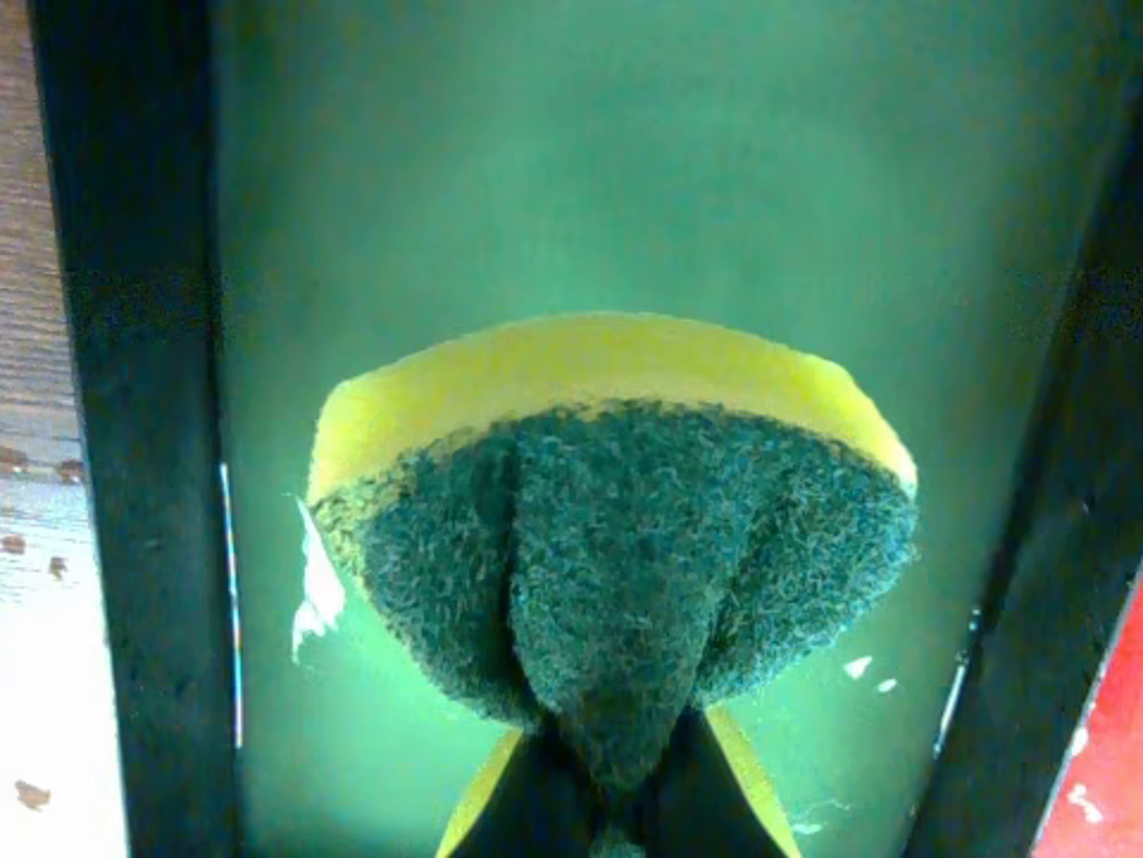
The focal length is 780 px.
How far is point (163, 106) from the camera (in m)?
0.141
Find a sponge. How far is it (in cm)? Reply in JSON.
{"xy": [610, 487], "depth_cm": 6.4}
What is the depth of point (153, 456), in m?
0.152
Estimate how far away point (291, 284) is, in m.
0.164
